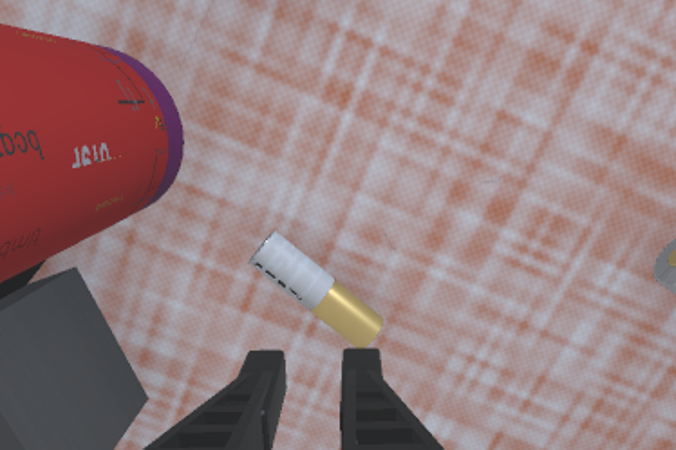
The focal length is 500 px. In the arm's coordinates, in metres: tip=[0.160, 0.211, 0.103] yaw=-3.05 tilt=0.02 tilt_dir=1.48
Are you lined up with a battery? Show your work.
Battery: pixel (317, 290)
Where the gripper would land: (329, 267)
Offset right in the image ≈ -0.003 m
Offset up in the image ≈ -0.004 m
Image right, in the arm's axes = (cos(yaw), sin(yaw)) = (cos(-3.05), sin(-3.05)) = (-0.996, -0.091)
Image up, in the arm's axes = (-sin(yaw), cos(yaw)) = (0.091, -0.996)
Move = offset right × image right + offset up × image up = -0.003 × (-0.996, -0.091) + (-0.004) × (0.091, -0.996) = (0.003, 0.004) m
Target = tip + move = (0.160, 0.211) + (0.003, 0.004) = (0.163, 0.215) m
Distance to move = √(0.003² + 0.004²) = 0.005 m
Lined up (within 0.02 m)? 0.005 < 0.02, so yes
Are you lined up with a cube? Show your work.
Cube: pixel (0, 416)
Where the gripper would land: (329, 267)
Offset right in the image ≈ -0.085 m
Offset up in the image ≈ -0.020 m
Image right, in the arm's axes = (cos(yaw), sin(yaw)) = (cos(-3.05), sin(-3.05)) = (-0.996, -0.091)
Image up, in the arm's axes = (-sin(yaw), cos(yaw)) = (0.091, -0.996)
Move = offset right × image right + offset up × image up = -0.085 × (-0.996, -0.091) + (-0.020) × (0.091, -0.996) = (0.083, 0.028) m
Target = tip + move = (0.160, 0.211) + (0.083, 0.028) = (0.243, 0.239) m
Distance to move = √(0.083² + 0.028²) = 0.088 m
Lined up (within 0.02 m)? 0.088 ≥ 0.02, so no
